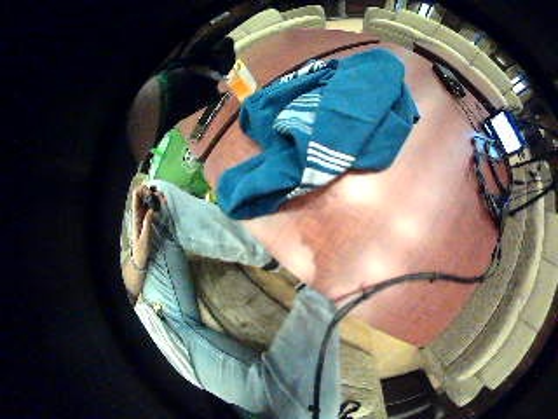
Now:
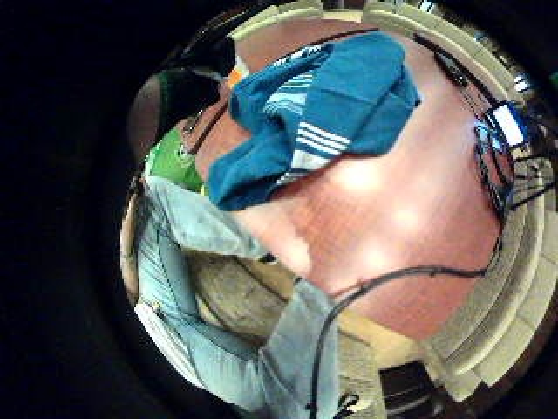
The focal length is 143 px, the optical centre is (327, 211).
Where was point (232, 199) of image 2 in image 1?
[242, 210]
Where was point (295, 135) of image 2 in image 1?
[305, 154]
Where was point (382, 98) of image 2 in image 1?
[384, 117]
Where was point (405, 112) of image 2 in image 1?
[405, 129]
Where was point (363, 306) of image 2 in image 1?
[364, 312]
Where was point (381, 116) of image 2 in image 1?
[382, 134]
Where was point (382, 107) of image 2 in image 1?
[384, 126]
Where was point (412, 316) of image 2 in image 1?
[413, 323]
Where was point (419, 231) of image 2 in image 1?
[419, 240]
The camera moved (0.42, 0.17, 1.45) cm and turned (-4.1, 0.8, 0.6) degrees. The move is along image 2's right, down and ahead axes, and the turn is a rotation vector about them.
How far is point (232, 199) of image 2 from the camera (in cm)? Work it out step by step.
Same point in image 1: (242, 210)
Lens distortion: too large to triangulate
Depth by eye ≈ 16.4 cm
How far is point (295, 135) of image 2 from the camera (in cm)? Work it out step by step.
Same point in image 1: (305, 154)
Lens distortion: too large to triangulate
Depth by eye ≈ 12.6 cm
